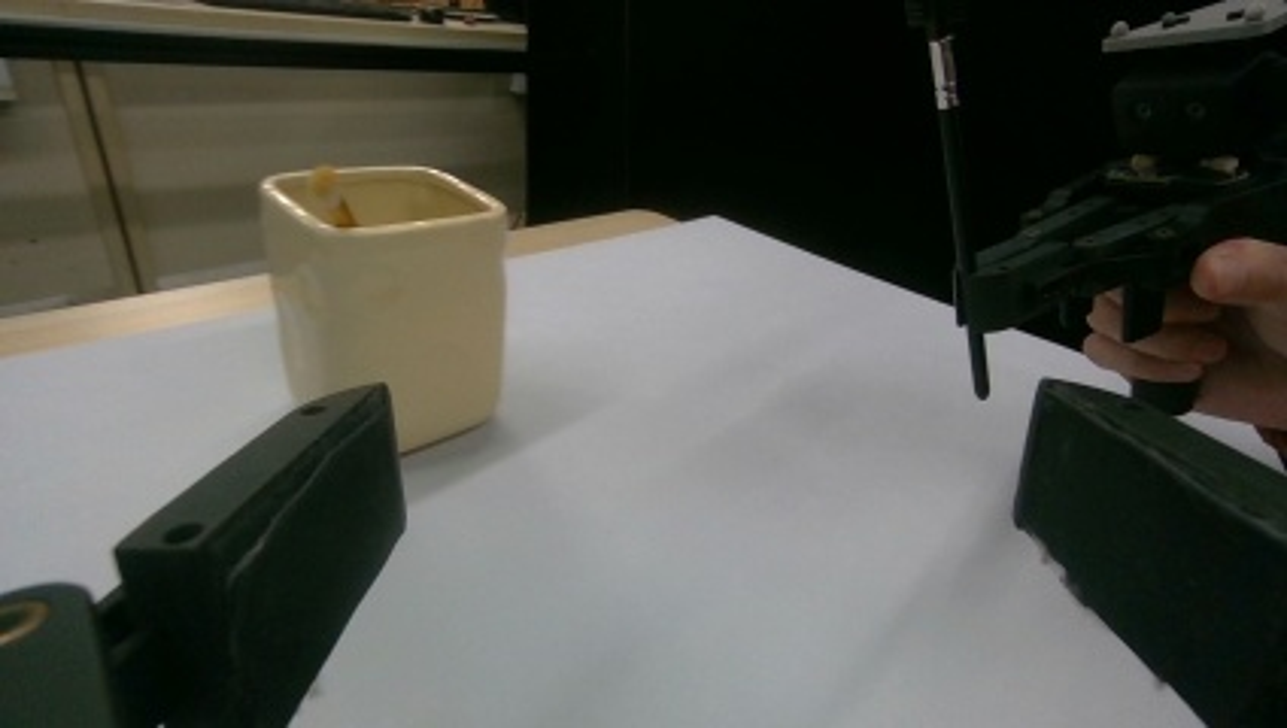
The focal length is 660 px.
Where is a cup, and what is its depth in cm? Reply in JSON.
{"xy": [387, 298], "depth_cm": 25.0}
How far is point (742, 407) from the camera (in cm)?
37.4
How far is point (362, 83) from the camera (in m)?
1.46
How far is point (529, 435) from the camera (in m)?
0.33
